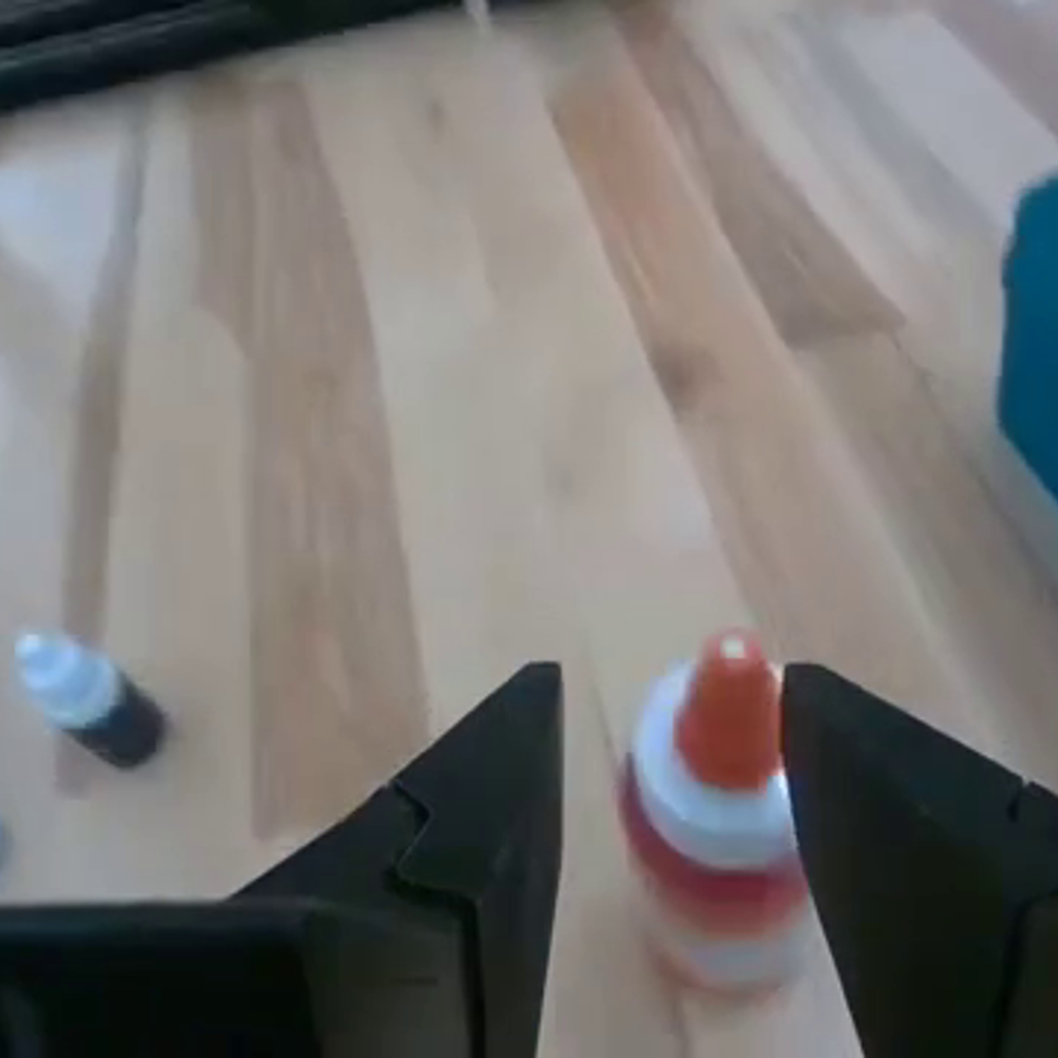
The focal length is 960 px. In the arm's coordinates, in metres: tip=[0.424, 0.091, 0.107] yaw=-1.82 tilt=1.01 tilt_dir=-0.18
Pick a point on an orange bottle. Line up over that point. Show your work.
Orange bottle: at (703, 809)
Where the gripper would land: (676, 751)
Offset right in the picture ~ 0.003 m
Offset up in the picture ~ -0.004 m
Picture right, in the arm's axes = (cos(yaw), sin(yaw)) = (cos(-1.82), sin(-1.82)) = (-0.247, -0.969)
Picture up, in the arm's axes = (-sin(yaw), cos(yaw)) = (0.969, -0.247)
Move = offset right * picture right + offset up * picture up = 0.003 * (-0.247, -0.969) + (-0.004) * (0.969, -0.247) = (-0.005, -0.002) m
Goal = tip + move = (0.424, 0.091) + (-0.005, -0.002) = (0.419, 0.089) m
Distance to move = sqrt((-0.005)**2 + (-0.002)**2) = 0.005 m
Lined up before moving (within 0.02 m)? 0.005 < 0.02, so yes
